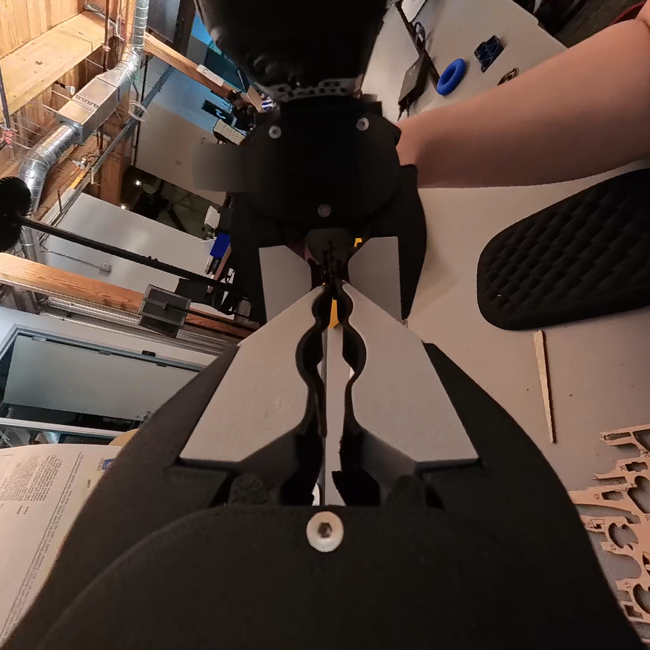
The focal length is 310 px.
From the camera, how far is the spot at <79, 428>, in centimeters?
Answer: I'd estimate 327.2 centimeters.
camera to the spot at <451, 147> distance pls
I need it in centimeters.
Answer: That's 21.8 centimeters.
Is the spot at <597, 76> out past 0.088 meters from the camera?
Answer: Yes.
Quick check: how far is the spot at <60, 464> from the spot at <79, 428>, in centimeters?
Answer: Just about 357.3 centimeters.
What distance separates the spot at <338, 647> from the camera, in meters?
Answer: Looks like 0.041 meters.
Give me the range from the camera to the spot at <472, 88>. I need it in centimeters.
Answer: About 54.5 centimeters.
